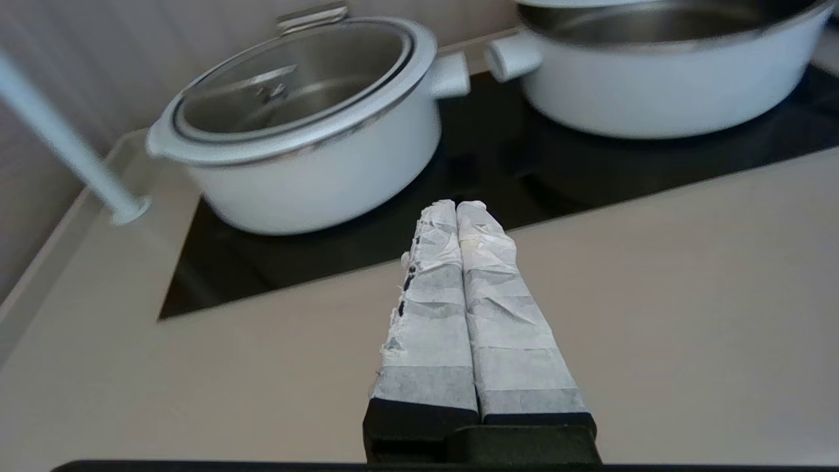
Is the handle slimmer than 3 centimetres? No
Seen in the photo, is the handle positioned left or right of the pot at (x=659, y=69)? Left
